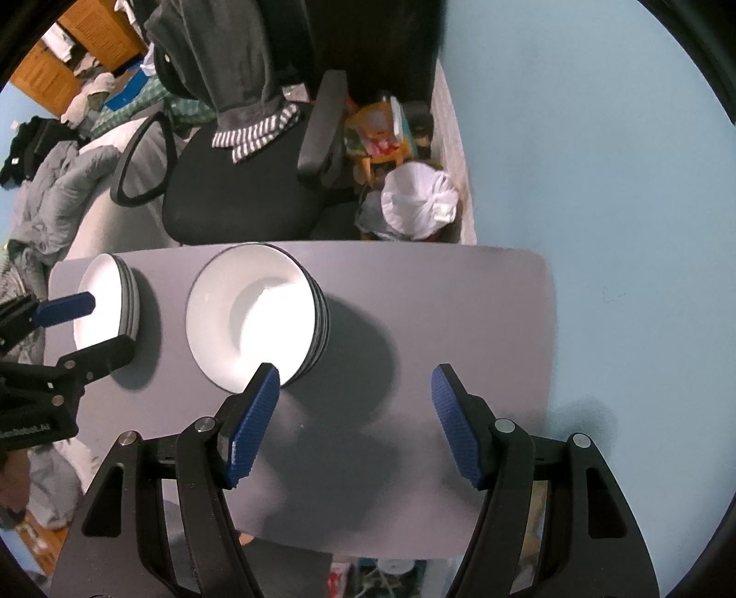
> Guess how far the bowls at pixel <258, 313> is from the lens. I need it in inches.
The camera is separated from the bowls at pixel <258, 313> by 9.8 in.
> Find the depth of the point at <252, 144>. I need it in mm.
Measured from the camera, the point at <252, 144> is 557 mm away.
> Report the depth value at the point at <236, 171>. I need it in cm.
The distance between the lens and the point at <236, 171> is 56.4 cm.
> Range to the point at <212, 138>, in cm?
The estimated depth of the point at <212, 138> from the camera is 58.7 cm.
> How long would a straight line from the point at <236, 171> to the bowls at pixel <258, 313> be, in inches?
Taking depth into account, the point at <236, 171> and the bowls at pixel <258, 313> are 18.9 in apart.
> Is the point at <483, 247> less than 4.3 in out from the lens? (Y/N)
N.
